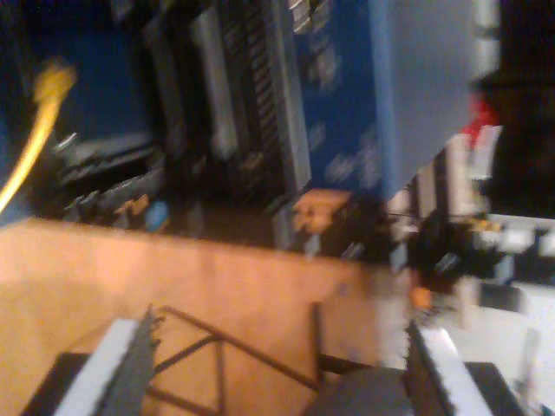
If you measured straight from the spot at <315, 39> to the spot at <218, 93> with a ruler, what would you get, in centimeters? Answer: 6.2 centimeters
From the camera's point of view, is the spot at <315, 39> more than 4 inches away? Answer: Yes
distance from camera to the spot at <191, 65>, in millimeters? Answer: 279 millimeters
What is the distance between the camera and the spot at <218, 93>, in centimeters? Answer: 27.8 centimeters
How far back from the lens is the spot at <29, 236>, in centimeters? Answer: 38.4 centimeters
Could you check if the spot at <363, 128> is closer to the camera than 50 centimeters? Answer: Yes
